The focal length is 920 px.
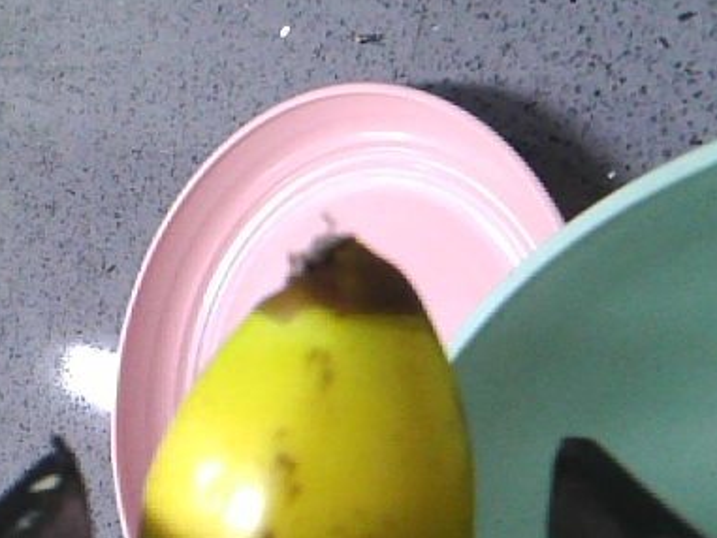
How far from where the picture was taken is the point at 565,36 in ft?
0.928

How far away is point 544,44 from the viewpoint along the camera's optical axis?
288mm

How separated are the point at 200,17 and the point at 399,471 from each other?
0.354 m

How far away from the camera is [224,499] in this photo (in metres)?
0.091

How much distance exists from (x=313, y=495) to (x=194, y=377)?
0.897 feet

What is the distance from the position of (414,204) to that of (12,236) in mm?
279

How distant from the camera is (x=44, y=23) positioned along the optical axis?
0.507 meters

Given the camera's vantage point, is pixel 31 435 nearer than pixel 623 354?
No

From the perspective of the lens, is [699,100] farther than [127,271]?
No

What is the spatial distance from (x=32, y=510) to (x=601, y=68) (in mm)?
223

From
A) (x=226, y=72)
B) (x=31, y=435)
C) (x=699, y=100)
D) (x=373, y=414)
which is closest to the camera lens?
(x=373, y=414)

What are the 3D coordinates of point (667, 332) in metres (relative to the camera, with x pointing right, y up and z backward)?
(0.061, -0.012, -0.187)

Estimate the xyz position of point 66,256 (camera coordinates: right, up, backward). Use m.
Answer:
(-0.144, 0.006, -0.448)

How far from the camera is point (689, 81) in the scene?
0.837ft

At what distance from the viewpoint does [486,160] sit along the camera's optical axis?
26.5 centimetres

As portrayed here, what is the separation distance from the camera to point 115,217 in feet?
1.398

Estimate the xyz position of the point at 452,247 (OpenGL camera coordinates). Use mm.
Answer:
(29, 7, -285)

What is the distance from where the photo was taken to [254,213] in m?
0.347

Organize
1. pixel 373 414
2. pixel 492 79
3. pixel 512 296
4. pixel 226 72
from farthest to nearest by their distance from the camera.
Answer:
pixel 226 72 → pixel 492 79 → pixel 512 296 → pixel 373 414

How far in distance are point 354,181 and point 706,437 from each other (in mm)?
153

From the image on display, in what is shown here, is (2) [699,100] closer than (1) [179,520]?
No

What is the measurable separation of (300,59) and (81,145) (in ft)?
0.500

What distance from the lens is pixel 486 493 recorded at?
19.1cm
